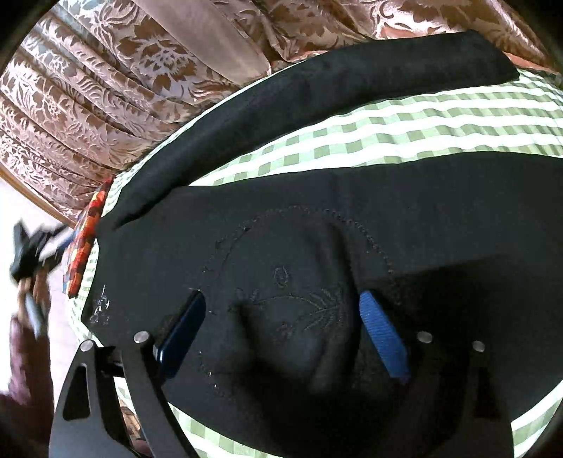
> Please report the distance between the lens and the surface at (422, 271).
105mm or so.
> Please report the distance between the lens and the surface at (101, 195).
545mm or so.
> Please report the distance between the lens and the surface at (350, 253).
131mm or so.
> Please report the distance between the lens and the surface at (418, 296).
100mm or so.
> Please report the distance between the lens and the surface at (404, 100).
161mm or so.
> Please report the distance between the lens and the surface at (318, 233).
143mm or so.
